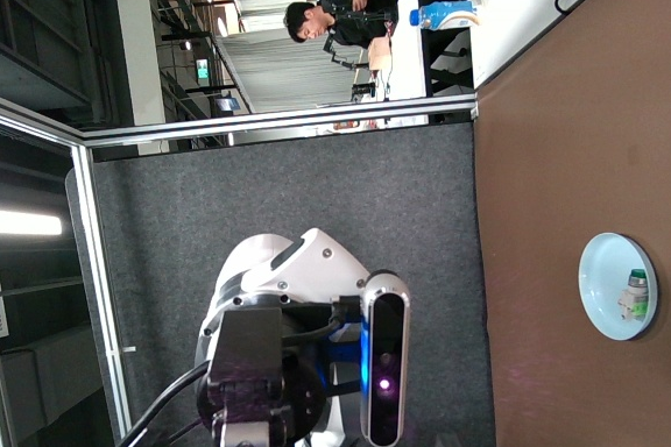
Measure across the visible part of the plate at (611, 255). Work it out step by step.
True span ≈ 18.0 cm
Edge pixels: (618, 234), (618, 339)
Span in pixels = 339 - 234 = 105 px
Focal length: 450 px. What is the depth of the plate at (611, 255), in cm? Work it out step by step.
Depth = focal length * true span / span in pixels = 450 * 18.0 / 105 = 77.1 cm
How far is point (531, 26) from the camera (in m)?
0.970
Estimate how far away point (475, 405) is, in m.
1.501
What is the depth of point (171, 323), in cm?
147.0
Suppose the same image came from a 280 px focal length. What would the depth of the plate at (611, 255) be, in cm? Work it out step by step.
Depth = focal length * true span / span in pixels = 280 * 18.0 / 105 = 48.0 cm
